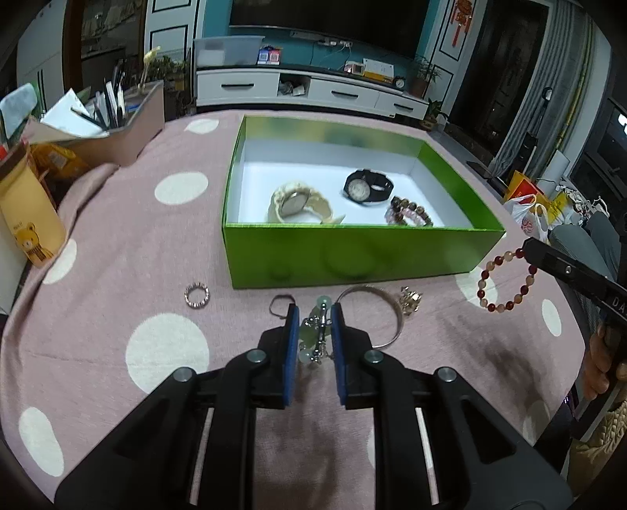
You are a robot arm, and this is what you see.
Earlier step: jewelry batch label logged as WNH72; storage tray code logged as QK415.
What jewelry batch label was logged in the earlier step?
The jewelry batch label logged earlier was WNH72.

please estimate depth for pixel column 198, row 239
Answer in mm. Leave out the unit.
216

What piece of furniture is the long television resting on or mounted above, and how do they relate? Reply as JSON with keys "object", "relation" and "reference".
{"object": "television", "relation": "above", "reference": "white cabinet with drawers"}

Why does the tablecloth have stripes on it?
It has white polka dots, not stripes.

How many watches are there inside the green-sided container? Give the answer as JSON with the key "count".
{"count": 2}

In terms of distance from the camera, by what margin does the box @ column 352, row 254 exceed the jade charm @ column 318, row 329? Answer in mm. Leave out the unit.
53

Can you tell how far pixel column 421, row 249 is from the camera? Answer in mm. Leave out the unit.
190

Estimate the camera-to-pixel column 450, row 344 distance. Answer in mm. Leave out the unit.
187

